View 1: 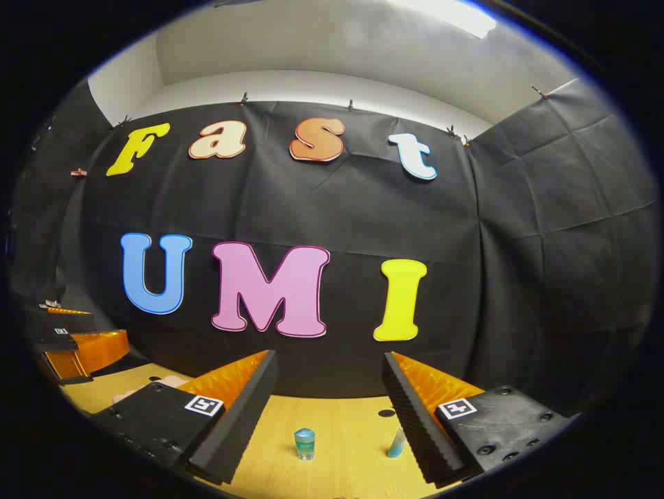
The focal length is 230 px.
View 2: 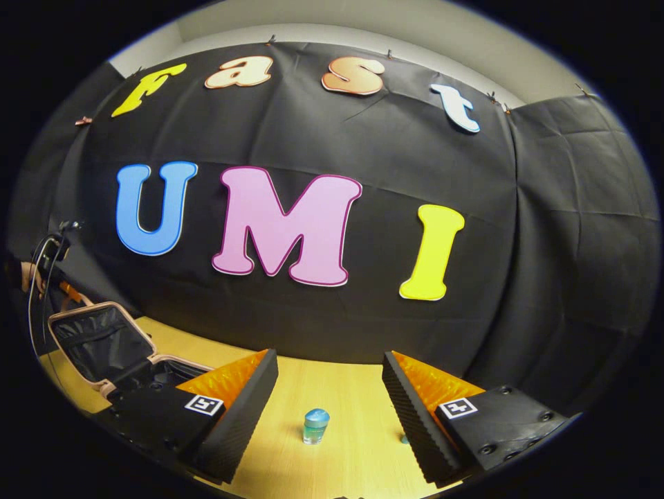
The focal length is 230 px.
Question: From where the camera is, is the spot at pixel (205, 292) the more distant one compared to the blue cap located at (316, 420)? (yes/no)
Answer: yes

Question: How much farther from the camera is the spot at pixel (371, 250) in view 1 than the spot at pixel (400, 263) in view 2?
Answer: 112 millimetres

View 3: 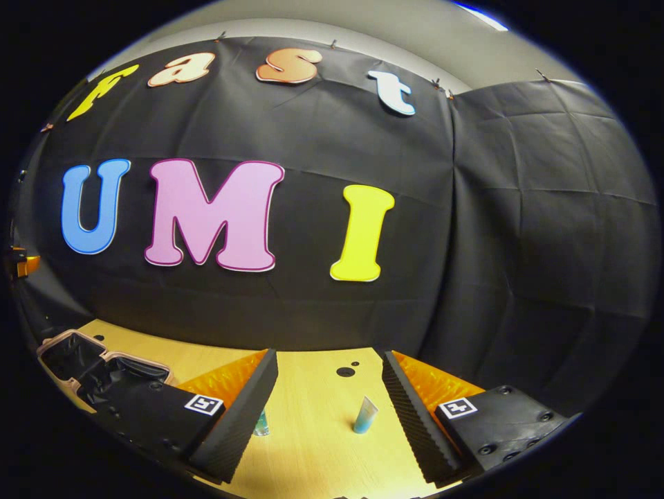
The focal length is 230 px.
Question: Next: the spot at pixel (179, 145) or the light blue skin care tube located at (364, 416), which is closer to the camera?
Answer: the light blue skin care tube located at (364, 416)

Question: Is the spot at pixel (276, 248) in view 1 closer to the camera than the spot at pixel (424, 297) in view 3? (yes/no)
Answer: yes

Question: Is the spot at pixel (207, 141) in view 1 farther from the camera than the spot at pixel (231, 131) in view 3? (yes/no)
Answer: yes

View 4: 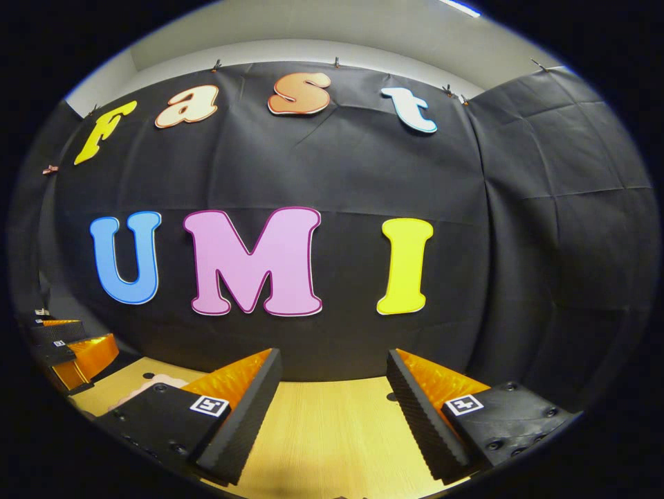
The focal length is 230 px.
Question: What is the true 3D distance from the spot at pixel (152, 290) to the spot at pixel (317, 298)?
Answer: 500 millimetres

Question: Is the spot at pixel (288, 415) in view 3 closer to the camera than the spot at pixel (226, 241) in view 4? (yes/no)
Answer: yes

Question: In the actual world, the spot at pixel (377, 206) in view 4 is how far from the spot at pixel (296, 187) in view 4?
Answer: 228 millimetres

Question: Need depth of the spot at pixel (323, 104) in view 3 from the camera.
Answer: 542 millimetres

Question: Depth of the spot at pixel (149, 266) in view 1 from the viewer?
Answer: 565 millimetres

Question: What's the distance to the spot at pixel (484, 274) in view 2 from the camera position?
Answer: 614 millimetres

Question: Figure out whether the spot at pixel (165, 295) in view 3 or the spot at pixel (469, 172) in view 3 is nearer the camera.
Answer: the spot at pixel (165, 295) in view 3

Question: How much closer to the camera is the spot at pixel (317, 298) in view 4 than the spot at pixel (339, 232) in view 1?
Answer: 125 millimetres

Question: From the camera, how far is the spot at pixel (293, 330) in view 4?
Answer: 562 millimetres

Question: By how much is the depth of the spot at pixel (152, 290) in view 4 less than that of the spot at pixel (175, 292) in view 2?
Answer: 79 millimetres

